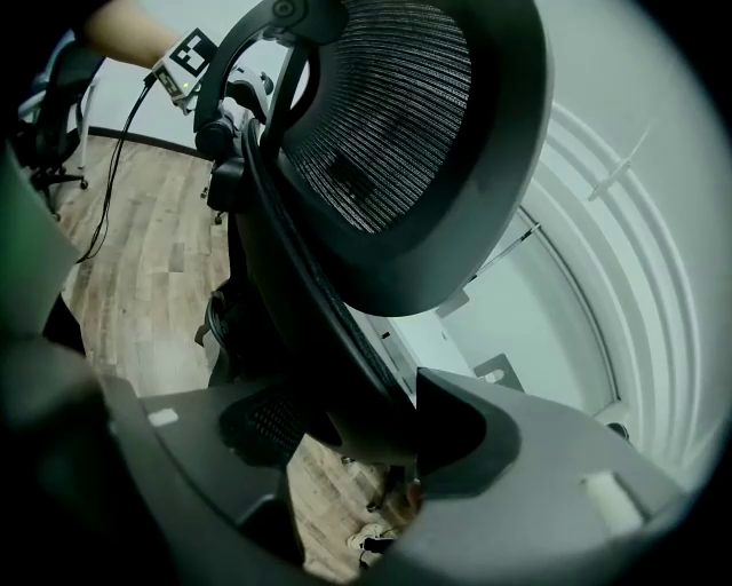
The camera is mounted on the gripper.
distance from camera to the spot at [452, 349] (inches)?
The spot at [452, 349] sits about 37.1 inches away.
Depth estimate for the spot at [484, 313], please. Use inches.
45.6 inches or so.
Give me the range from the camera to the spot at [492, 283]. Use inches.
Roughly 44.2 inches.
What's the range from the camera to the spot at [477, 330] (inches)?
Close to 46.6 inches.
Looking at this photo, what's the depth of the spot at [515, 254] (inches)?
The spot at [515, 254] sits about 40.2 inches away.
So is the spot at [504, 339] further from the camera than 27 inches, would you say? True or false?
True
